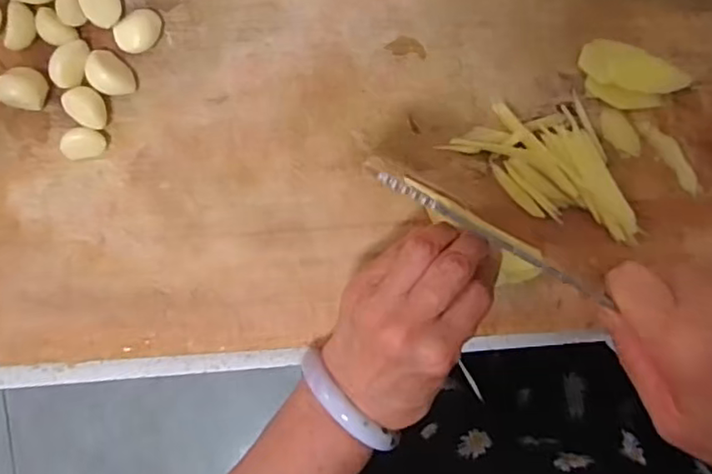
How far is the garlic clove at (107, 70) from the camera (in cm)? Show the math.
Edge pixels: (84, 74), (134, 74)
Real size ≈ 2.9 cm
Size in the image = 134 − 84 = 50 px
Focal length ≈ 610 px
Depth = focal length × real size ÷ size in the image = 610 × 2.9 ÷ 50 = 35.4 cm
